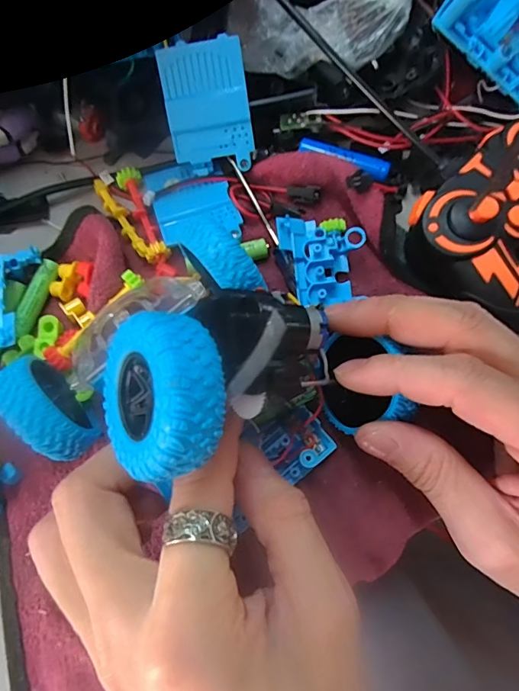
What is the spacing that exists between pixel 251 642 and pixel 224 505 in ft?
0.12

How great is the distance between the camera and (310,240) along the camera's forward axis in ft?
0.70

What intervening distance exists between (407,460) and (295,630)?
0.07m

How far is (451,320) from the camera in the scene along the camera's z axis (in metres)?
0.16

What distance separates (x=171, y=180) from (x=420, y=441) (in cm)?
18.8

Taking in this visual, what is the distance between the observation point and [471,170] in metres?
0.21

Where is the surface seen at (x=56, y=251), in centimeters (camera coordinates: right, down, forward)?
(-10.7, -5.0, 23.1)

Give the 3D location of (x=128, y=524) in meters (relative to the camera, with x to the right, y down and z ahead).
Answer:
(-0.042, 0.058, 0.142)

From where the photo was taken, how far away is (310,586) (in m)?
0.14

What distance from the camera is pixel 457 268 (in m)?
0.20

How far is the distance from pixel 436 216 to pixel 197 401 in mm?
152

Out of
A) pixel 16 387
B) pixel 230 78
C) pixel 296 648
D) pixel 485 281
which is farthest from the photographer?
pixel 230 78

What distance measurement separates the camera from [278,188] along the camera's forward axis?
240mm

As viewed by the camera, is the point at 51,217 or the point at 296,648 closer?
the point at 296,648

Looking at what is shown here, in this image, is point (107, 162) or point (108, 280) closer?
point (108, 280)

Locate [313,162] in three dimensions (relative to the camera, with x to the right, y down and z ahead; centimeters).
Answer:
(2.8, -9.6, 23.1)

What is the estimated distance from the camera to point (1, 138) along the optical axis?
0.24m

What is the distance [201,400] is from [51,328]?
0.14m

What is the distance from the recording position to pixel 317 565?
5.59 inches

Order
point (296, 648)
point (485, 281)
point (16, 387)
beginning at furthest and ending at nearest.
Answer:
point (485, 281)
point (16, 387)
point (296, 648)

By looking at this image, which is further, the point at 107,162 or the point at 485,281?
the point at 107,162

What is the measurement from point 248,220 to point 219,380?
0.14 metres

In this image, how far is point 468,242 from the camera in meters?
0.20
